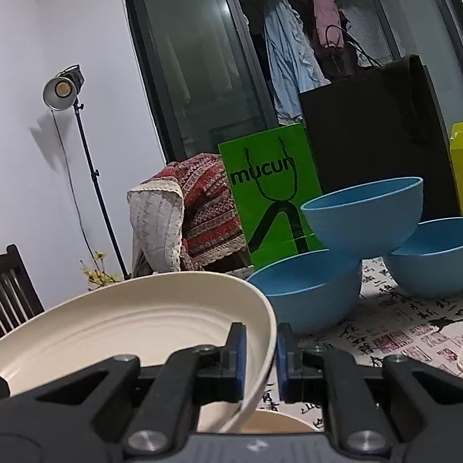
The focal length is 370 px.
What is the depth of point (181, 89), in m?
2.165
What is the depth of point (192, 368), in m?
0.089
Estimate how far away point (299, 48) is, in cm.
263.4
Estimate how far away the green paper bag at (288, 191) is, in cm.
74.4
